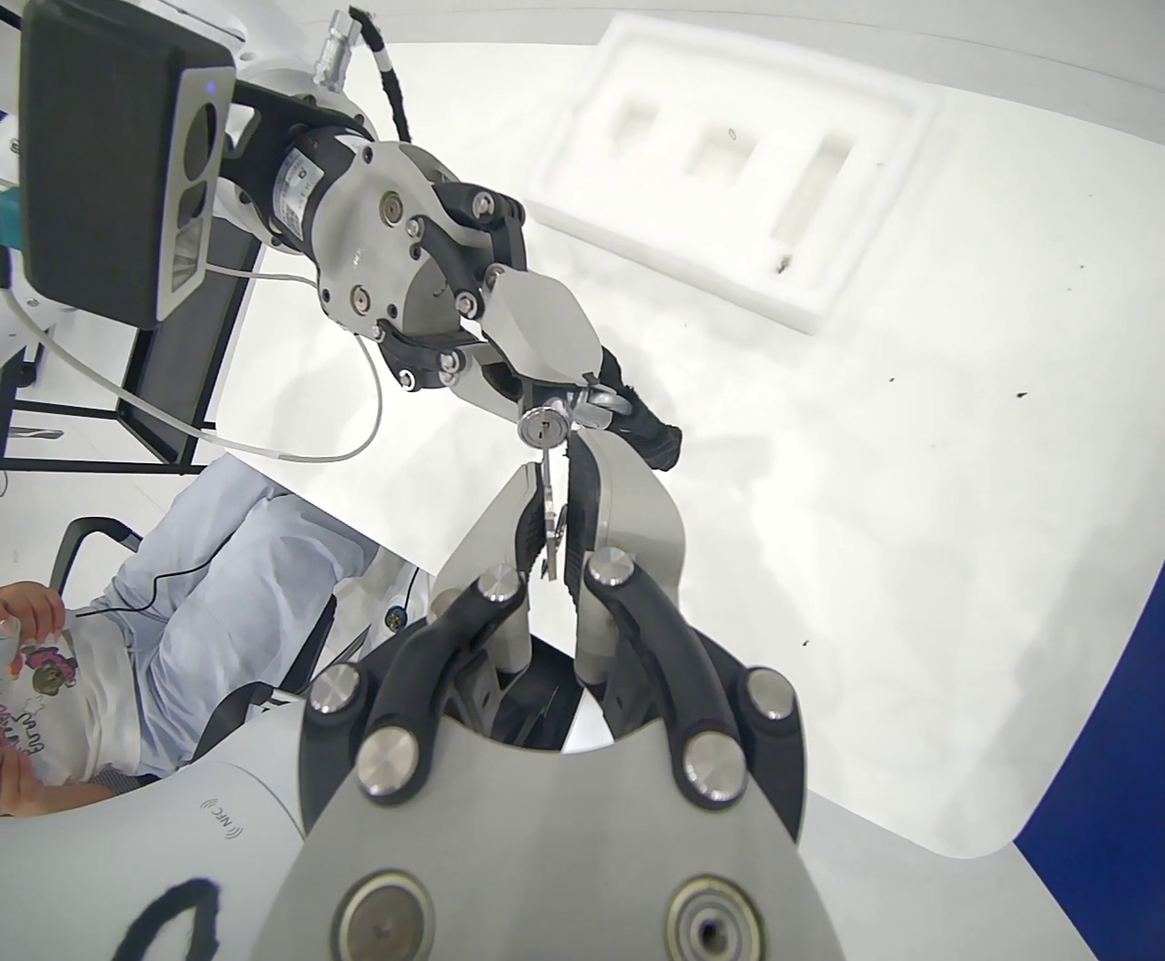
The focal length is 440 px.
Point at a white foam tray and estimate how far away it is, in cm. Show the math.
Location: (738, 165)
Opposite edges: (678, 279), (776, 42)
Span in the image = √((776 - 678)² + (279 - 42)²) = 256 px
Real span ≈ 22.2 cm
Distance = focal length × real span / span in the image = 440 × 22.2 / 256 = 38.2 cm
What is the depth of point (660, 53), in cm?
38.8
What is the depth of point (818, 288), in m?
0.338
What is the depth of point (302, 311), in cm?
57.1
